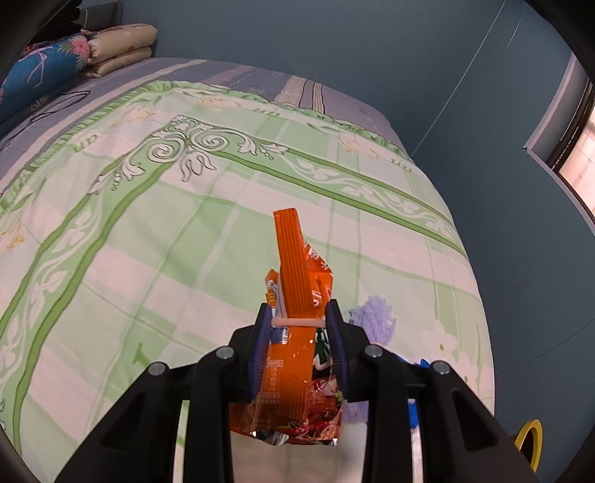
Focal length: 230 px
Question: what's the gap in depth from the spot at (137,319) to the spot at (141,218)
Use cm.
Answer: 5.5 cm

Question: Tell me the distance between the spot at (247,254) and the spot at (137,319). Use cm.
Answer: 12.9 cm

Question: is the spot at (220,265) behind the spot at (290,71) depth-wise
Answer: no

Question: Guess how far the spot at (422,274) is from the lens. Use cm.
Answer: 29.3 cm

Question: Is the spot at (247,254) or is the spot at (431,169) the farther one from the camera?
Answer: the spot at (431,169)

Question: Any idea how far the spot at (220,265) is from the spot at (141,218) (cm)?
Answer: 11.5 cm

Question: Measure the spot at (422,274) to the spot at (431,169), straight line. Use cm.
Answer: 118.0 cm

